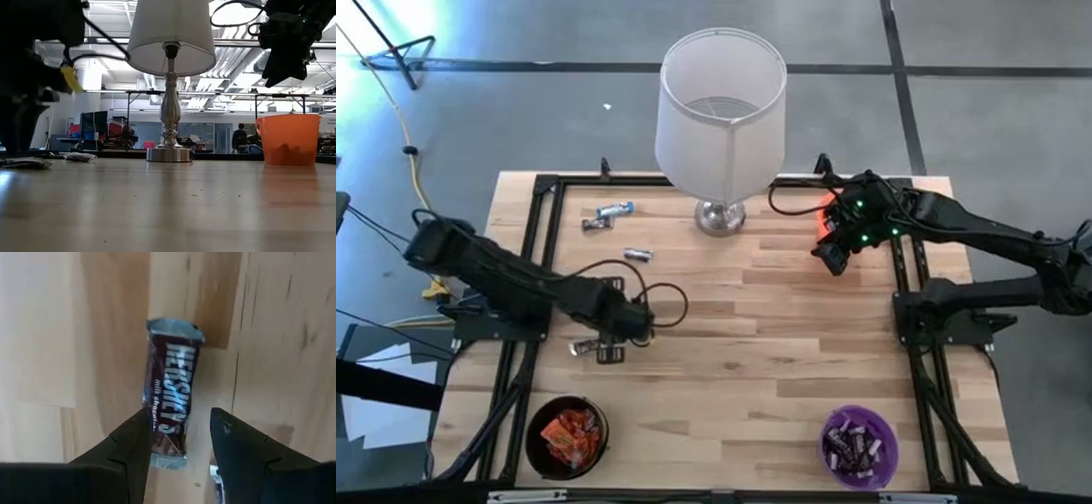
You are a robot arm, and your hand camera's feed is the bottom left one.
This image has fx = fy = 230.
**Question:** How far apart, point to point, are the point at (176, 375) and the dark brown candy located at (172, 395)? Answer in a sentence.
**Answer:** It's about 0.011 m.

**Question:** distance between the point at (124, 313) and the point at (29, 351)? Tell me briefly.
**Answer:** Looks like 0.067 m.

**Question:** Compared with the point at (176, 375), is the point at (217, 487) closer to the camera? (yes/no)
**Answer:** No.

**Question:** the depth at the dark brown candy located at (172, 395)? Answer in a sentence.
**Answer:** The dark brown candy located at (172, 395) sits about 0.122 m away.

**Question:** Now determine: the point at (223, 449) or the point at (124, 313), which is farther from the camera? Answer in a sentence.
**Answer:** I think the point at (124, 313).

